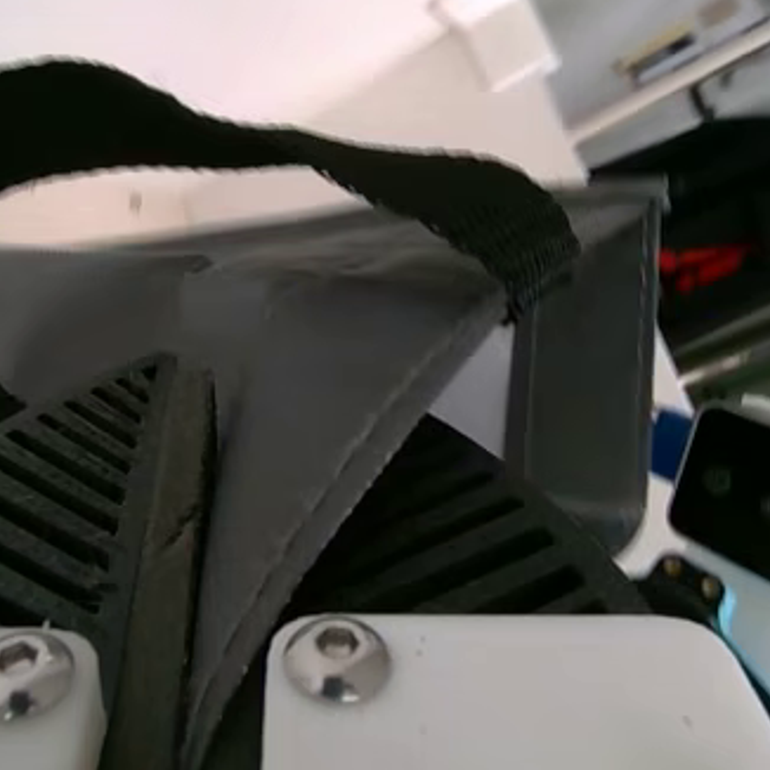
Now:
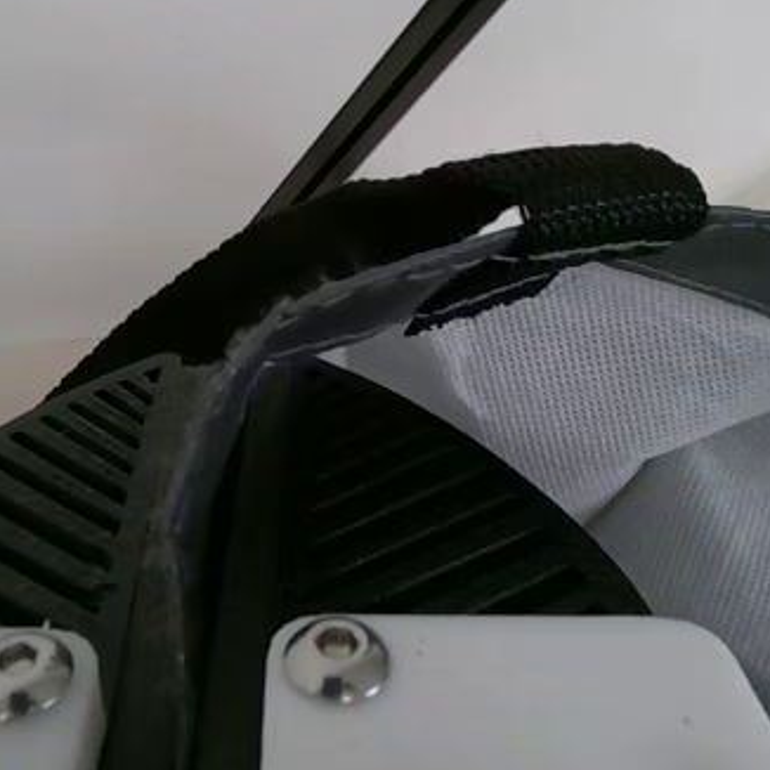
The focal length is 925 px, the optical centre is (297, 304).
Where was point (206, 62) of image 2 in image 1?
out of view
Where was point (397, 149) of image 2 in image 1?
out of view
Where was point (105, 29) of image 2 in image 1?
out of view
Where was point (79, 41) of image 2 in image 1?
out of view
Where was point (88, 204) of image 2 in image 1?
out of view
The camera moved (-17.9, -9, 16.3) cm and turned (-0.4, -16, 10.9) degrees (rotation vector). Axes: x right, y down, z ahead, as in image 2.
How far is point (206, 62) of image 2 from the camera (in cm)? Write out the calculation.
Same point in image 1: out of view, so can't triangulate
Estimated depth: about 33.0 cm
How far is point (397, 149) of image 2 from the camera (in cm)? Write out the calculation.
Same point in image 1: out of view, so can't triangulate
Estimated depth: about 45.5 cm
